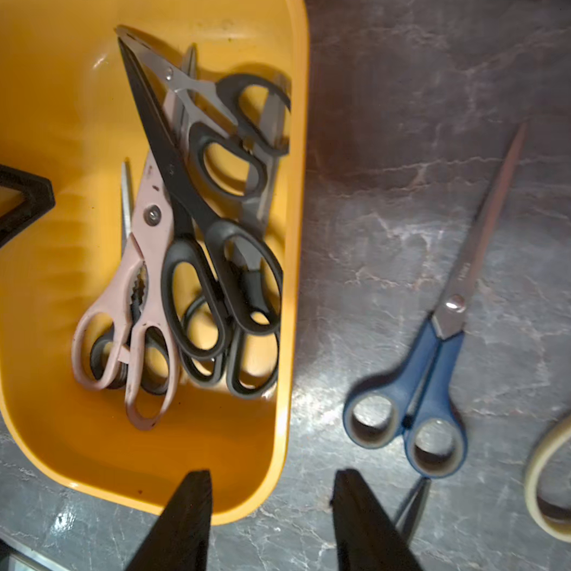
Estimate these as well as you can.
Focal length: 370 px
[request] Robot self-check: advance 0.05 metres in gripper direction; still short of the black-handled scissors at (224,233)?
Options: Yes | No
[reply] Yes
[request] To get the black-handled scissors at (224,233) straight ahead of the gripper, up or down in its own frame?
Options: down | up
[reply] up
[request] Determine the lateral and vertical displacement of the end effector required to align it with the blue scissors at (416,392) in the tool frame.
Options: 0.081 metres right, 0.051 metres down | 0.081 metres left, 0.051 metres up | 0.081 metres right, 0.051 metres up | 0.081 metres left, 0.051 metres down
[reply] 0.081 metres right, 0.051 metres down
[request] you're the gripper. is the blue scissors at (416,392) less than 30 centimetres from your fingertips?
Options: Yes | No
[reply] Yes
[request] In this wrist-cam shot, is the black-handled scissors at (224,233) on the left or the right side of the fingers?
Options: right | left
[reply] left
